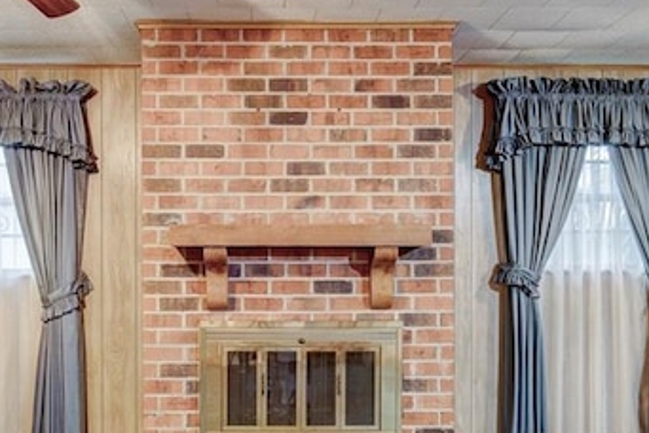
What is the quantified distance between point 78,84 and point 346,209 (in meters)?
1.72

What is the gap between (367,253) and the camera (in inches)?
118

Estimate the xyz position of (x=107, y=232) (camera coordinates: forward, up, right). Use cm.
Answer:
(365, -9, -125)

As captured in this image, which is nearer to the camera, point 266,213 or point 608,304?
point 266,213

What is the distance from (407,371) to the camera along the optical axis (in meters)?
3.00

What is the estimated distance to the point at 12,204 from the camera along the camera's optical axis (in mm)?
3583

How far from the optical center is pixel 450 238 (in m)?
3.06

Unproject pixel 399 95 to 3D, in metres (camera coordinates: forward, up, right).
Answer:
(3.09, 0.55, 0.34)

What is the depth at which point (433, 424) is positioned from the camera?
2.99m

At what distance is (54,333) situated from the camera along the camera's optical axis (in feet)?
11.3

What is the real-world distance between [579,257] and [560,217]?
298 mm

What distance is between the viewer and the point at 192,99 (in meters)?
2.98

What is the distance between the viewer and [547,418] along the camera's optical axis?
3.74 m

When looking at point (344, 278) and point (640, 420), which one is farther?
point (640, 420)

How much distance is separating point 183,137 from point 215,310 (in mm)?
805

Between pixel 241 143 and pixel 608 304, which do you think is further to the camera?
pixel 608 304

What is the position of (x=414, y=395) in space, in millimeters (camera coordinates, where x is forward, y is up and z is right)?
(2989, -828, 409)

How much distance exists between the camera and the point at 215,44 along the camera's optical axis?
302cm

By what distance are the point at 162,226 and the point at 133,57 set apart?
1.14 meters

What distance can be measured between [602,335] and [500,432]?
817 millimetres

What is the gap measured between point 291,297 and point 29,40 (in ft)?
6.11
